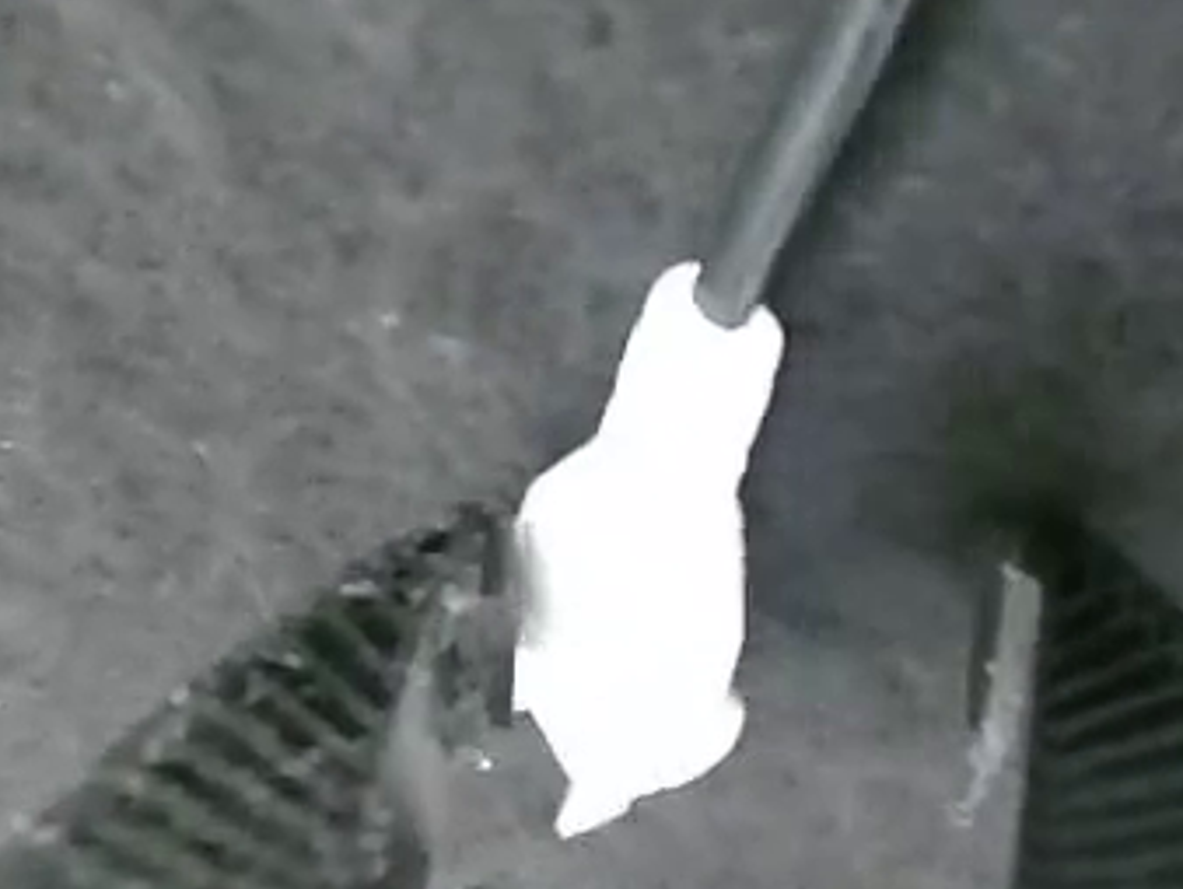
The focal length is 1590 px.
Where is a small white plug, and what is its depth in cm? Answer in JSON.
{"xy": [631, 589], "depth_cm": 12.6}
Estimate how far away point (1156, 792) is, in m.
0.095
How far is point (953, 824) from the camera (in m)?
0.149
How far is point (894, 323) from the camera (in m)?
0.107
